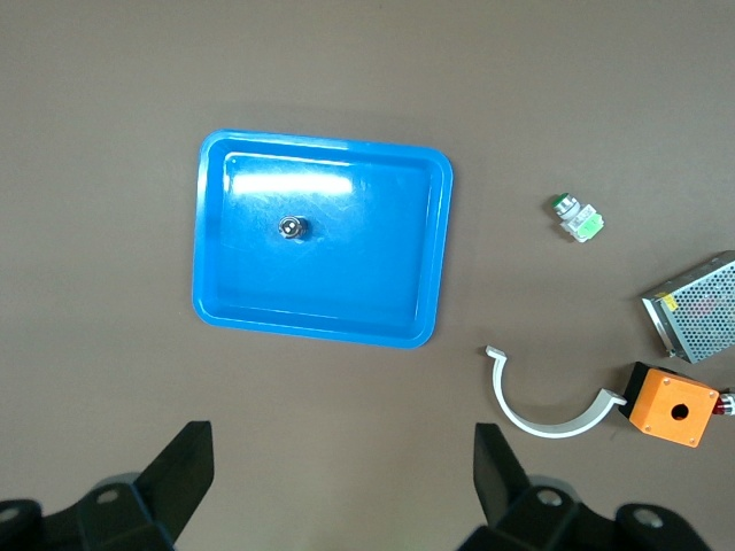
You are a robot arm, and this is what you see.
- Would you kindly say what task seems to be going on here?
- A robot seems to be sorting or picking up small hardware parts, with one already in the blue tray.
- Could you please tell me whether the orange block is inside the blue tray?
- No, the orange block is outside the blue tray.
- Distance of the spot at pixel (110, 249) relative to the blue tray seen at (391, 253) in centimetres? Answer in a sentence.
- A string stretched from the blue tray seen at (391, 253) to the spot at pixel (110, 249) would measure 40.3 centimeters.
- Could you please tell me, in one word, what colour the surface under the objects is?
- Grey
